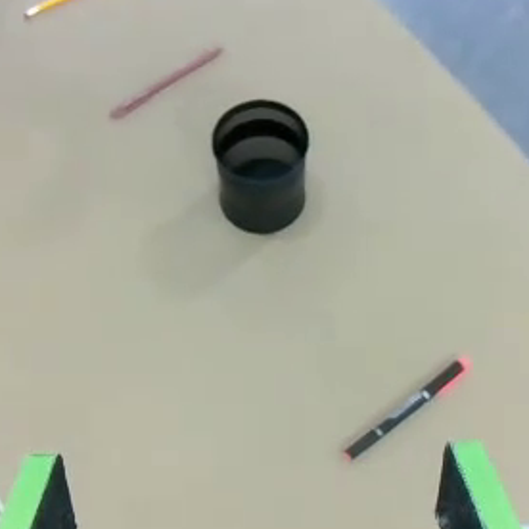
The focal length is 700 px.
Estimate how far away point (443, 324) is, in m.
0.607
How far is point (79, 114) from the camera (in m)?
0.716
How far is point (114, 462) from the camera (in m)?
0.575
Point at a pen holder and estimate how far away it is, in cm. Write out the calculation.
Location: (257, 140)
Edge pixels: (259, 100), (259, 232)
Span in pixels = 232 − 100 = 132 px
Physical span ≈ 12.1 cm
Distance = focal length × physical span ÷ span in pixels = 700 × 12.1 ÷ 132 = 64.2 cm
